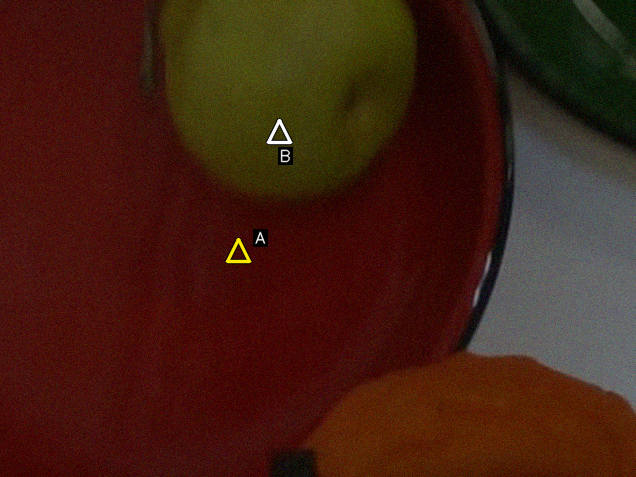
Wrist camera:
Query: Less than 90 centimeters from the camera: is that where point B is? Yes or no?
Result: Yes
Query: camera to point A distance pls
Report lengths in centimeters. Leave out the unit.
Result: 42
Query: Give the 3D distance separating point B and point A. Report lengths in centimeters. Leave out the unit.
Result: 7
